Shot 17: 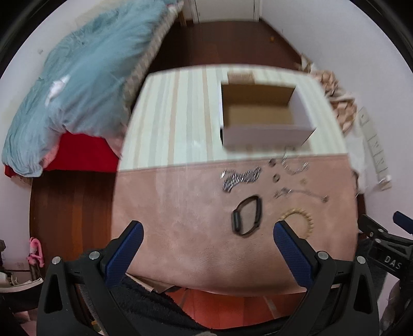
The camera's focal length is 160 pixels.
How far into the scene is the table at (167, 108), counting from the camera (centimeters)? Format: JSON {"estimate_cm": 36.4}
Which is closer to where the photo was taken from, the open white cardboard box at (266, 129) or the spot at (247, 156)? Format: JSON {"estimate": "open white cardboard box at (266, 129)"}
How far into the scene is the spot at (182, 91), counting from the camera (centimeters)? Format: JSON {"estimate_cm": 37.7}
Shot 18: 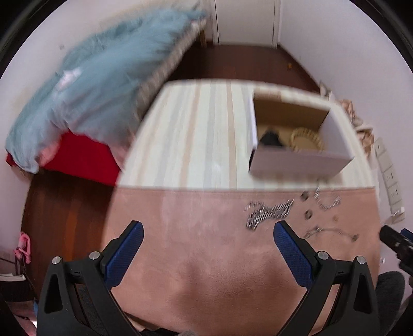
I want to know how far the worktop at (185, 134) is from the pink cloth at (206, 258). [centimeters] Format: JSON {"estimate_cm": 22.8}
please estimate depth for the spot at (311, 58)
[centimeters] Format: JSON {"estimate_cm": 92.7}
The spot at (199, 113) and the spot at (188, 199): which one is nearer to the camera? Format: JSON {"estimate": "spot at (188, 199)"}
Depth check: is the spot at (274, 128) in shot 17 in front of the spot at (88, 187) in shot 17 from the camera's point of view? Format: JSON {"estimate": true}
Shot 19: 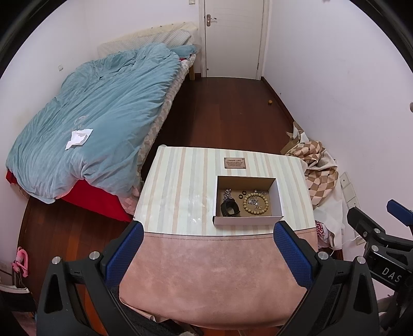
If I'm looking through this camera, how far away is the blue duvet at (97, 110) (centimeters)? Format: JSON {"estimate_cm": 58.6}
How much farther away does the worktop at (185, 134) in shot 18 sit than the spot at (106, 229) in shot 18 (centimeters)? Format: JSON {"estimate_cm": 7.7}
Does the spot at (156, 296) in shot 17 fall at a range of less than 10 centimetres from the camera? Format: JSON {"estimate": false}
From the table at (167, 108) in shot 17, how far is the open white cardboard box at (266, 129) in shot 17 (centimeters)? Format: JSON {"estimate_cm": 24.9}
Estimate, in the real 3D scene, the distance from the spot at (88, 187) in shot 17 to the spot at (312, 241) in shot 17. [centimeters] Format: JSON {"estimate_cm": 115.9}
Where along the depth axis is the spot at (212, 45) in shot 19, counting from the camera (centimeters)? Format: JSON {"estimate_cm": 165.7}
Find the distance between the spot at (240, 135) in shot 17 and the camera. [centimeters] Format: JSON {"estimate_cm": 26.2}
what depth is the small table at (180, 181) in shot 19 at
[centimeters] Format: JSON {"estimate_cm": 50.7}
